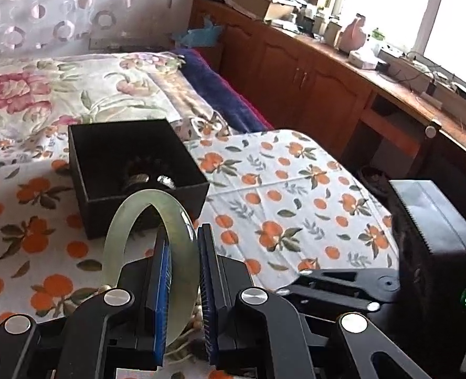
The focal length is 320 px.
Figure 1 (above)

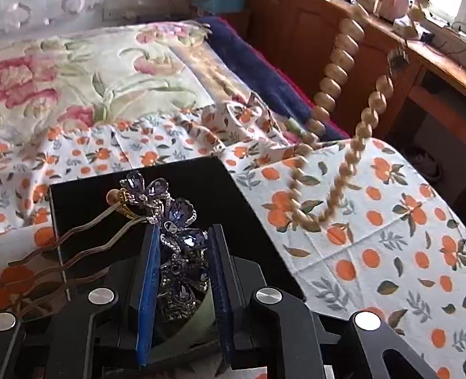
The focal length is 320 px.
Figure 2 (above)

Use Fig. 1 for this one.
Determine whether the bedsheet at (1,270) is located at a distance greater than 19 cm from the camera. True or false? true
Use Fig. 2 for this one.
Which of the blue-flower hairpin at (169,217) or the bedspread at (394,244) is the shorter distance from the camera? Pretty sure it's the blue-flower hairpin.
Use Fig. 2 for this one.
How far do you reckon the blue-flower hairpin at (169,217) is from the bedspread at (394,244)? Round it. Roughly 26 cm in a straight line.
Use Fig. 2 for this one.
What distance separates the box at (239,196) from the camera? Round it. It's about 23 cm away.
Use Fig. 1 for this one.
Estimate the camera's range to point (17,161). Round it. I'd estimate 64 cm.
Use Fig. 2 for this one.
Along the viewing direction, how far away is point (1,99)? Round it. About 70 cm from the camera.
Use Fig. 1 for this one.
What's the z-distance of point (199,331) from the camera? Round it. 27 cm from the camera.
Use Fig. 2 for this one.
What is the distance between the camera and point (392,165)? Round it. Estimated at 39 cm.
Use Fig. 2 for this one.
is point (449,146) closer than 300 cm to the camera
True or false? true
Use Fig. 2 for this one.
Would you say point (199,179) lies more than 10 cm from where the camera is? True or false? true
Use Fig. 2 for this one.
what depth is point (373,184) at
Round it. Roughly 36 cm from the viewpoint.
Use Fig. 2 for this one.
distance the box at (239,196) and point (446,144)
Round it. Estimated: 162 cm.
